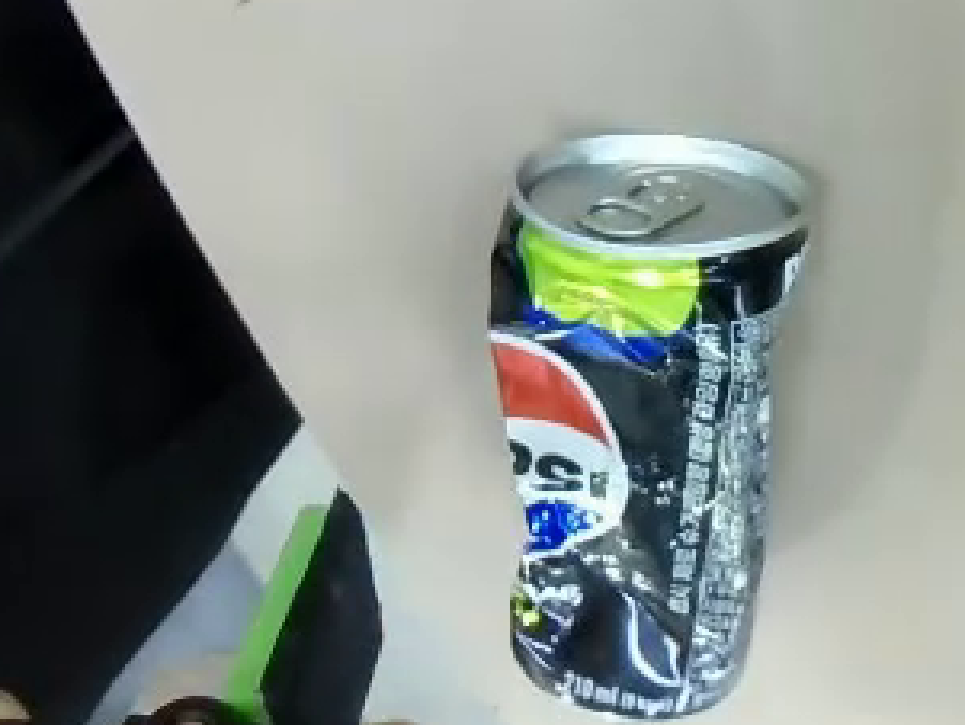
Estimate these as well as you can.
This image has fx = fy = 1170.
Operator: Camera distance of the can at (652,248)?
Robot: 17.3 cm, roughly.
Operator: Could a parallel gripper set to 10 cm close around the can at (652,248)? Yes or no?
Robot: yes
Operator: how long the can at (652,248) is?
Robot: It comes to about 11.2 cm.
